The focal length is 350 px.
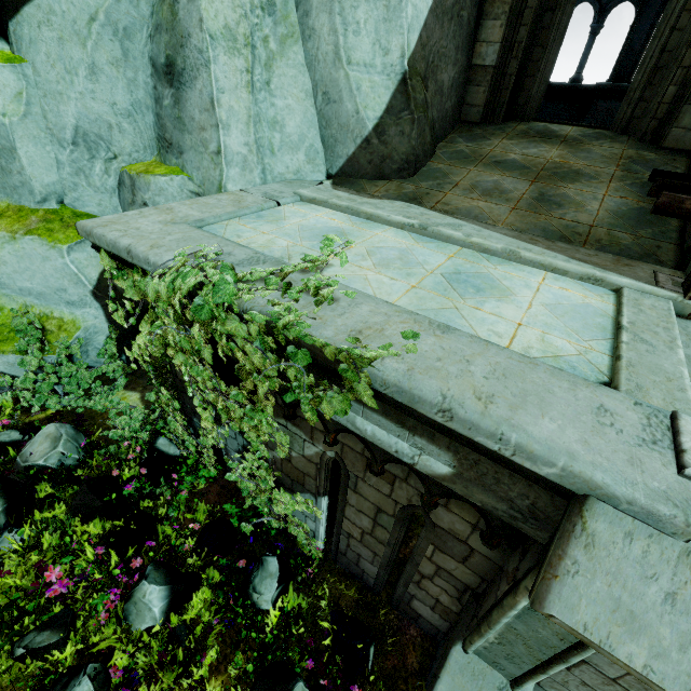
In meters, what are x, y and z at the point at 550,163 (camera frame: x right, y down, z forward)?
(3.47, -3.09, 5.86)

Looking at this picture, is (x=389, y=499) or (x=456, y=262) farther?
(x=456, y=262)

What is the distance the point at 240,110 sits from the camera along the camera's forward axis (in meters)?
4.96

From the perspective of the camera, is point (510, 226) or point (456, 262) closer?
point (456, 262)

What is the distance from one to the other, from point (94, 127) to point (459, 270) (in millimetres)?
6092

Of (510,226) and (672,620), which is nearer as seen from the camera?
(672,620)

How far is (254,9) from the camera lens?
15.5 feet

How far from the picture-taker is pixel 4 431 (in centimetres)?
555

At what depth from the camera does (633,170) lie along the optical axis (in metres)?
5.53

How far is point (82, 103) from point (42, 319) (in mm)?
3536

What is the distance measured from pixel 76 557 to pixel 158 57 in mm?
6908

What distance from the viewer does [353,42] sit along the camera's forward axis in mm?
4926

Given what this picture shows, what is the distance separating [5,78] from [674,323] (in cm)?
866

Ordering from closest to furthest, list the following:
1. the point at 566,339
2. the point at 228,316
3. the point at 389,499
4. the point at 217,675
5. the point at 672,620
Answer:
the point at 672,620
the point at 228,316
the point at 566,339
the point at 389,499
the point at 217,675

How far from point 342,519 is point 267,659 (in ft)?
5.17

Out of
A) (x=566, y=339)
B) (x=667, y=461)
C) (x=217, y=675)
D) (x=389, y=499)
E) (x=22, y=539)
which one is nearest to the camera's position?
(x=667, y=461)

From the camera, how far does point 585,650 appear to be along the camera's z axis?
2.16 m

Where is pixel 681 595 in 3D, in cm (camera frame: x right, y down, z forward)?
(145, 108, 149)

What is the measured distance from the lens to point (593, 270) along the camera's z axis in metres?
3.61

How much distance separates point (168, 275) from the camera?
2.79m

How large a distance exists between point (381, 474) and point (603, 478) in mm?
1866

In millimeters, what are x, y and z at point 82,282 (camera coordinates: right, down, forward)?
(-4518, -1085, 5938)

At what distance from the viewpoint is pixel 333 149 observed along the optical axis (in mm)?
5730
